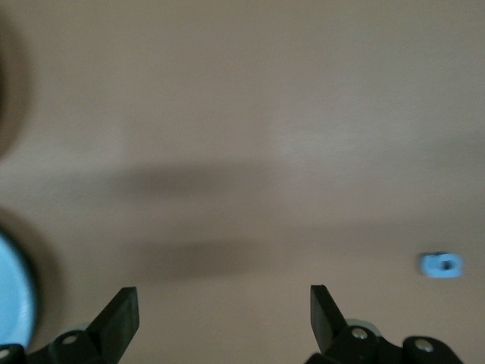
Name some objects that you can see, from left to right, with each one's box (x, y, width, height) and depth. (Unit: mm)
1. blue round object: [0, 231, 36, 117], 290 mm
2. small blue plastic part: [421, 253, 42, 25], 279 mm

